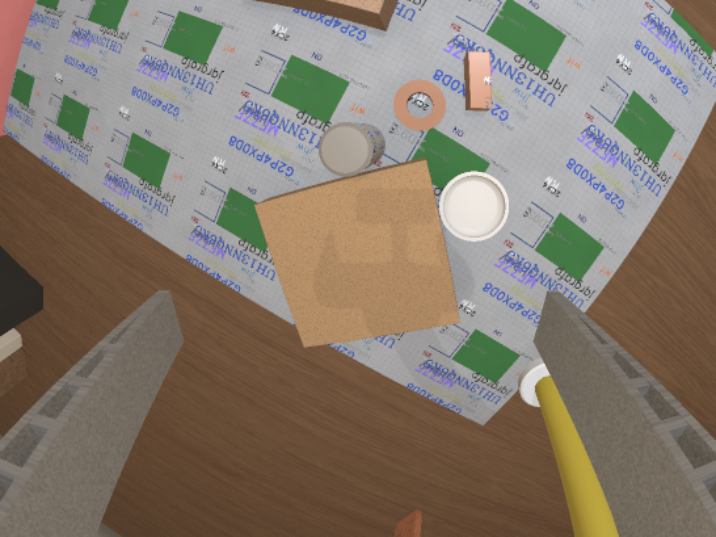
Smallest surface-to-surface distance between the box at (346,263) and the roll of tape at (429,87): 1.3 inches
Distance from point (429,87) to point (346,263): 9.5 inches
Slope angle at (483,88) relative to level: 0 degrees
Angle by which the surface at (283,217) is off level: 0 degrees
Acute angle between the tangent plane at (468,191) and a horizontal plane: 0 degrees
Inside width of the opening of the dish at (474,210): 3.2 inches
